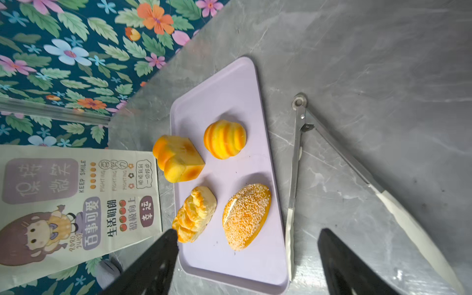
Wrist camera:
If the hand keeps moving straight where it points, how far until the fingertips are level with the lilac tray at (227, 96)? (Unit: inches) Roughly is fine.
Something like 11 inches.

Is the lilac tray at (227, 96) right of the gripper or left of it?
From what I can see, left.

